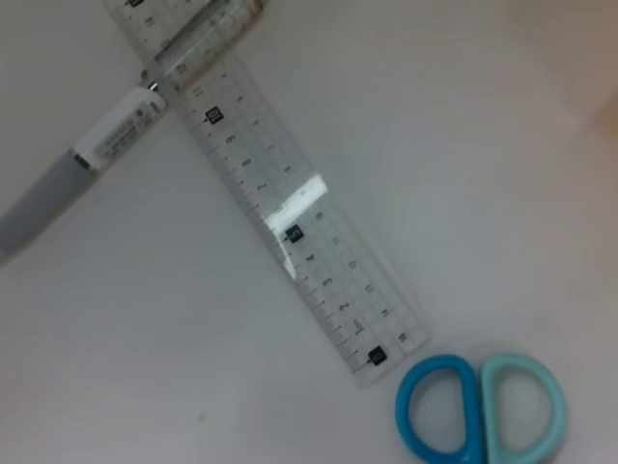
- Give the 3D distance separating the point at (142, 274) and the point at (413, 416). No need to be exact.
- 4 inches
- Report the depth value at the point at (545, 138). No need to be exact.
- 8 inches
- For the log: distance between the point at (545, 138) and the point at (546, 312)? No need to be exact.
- 2 inches
